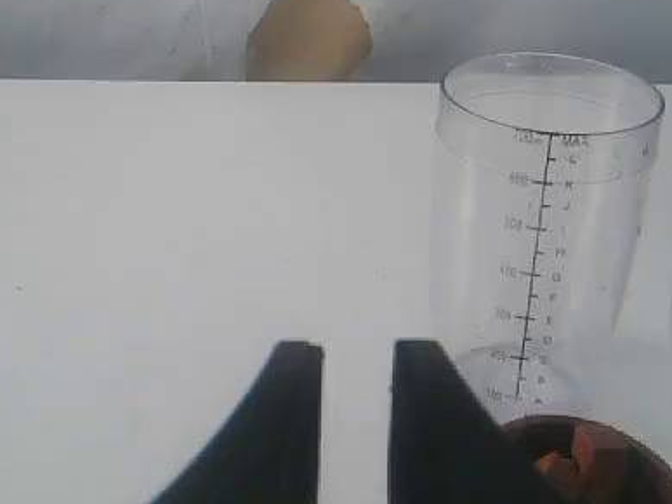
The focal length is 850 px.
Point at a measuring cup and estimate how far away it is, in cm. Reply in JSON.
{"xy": [547, 138], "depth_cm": 29.6}
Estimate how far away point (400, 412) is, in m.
0.103
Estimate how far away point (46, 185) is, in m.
0.570
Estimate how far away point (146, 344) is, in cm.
42.6
